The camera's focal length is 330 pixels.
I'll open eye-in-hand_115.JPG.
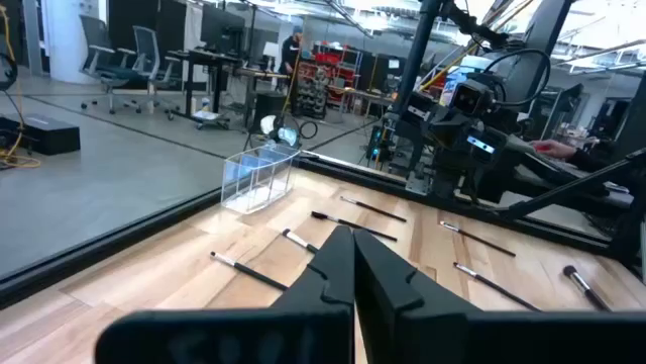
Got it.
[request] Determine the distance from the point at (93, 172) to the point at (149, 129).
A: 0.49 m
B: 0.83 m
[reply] B
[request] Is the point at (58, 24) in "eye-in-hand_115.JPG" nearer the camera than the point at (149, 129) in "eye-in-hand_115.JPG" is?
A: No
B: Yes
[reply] A
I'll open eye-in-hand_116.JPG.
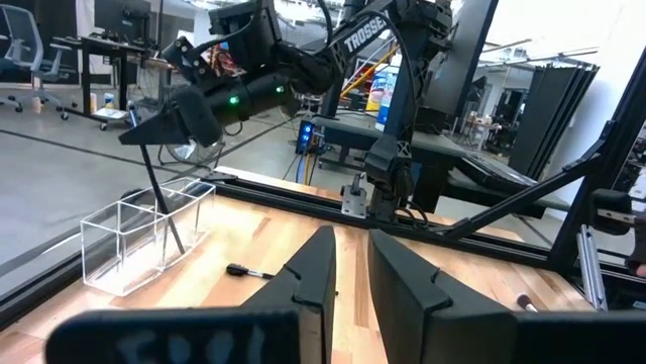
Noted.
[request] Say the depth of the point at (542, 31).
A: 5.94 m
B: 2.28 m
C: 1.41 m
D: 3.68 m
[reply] D
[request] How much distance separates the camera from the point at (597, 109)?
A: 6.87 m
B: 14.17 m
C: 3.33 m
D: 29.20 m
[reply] C
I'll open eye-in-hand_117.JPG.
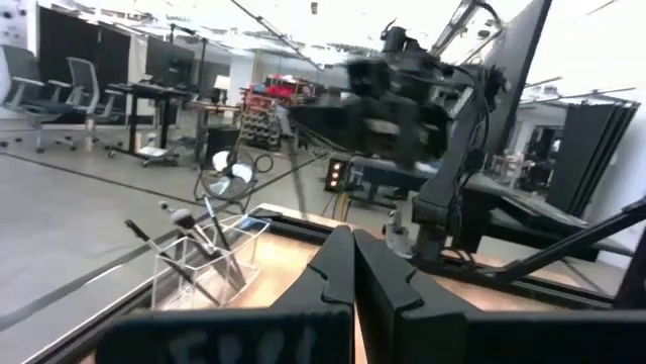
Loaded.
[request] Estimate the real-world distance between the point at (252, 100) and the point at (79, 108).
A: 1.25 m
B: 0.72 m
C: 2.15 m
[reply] C
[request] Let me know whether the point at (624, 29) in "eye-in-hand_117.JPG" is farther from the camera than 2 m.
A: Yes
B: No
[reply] A
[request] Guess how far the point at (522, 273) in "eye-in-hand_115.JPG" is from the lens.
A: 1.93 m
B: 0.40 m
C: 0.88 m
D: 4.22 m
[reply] B
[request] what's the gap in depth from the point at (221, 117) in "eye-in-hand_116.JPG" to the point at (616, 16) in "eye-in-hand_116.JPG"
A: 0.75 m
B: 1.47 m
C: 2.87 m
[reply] C
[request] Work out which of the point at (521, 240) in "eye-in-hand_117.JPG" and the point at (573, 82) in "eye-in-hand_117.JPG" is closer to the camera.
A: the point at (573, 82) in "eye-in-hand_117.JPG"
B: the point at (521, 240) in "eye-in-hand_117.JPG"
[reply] B
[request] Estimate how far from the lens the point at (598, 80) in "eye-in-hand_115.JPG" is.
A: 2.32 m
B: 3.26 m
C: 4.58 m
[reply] B
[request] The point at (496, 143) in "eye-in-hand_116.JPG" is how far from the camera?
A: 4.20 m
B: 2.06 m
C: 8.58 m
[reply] A
